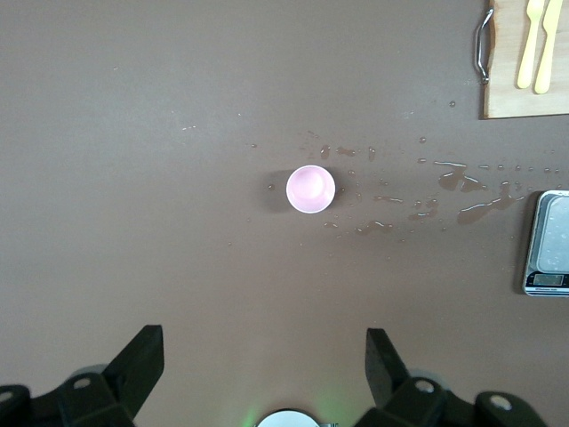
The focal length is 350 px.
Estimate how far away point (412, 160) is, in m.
0.622
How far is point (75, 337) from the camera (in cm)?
69.2
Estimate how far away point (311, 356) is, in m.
0.703
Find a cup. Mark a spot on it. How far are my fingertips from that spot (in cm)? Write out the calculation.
Where the fingertips would meet: at (265, 347), depth ≈ 16.4 cm
Cup: at (310, 189), depth ≈ 59.1 cm
Ahead = object depth − fingertip depth = 59.1 − 16.4 = 42.7 cm
Right of the fingertips ≈ 5.0 cm
Down from the fingertips ≈ -11.1 cm
Total distance = √(ahead² + right² + down²) = √(42.7² + 5.0² + (-11.1)²) = 44.4 cm
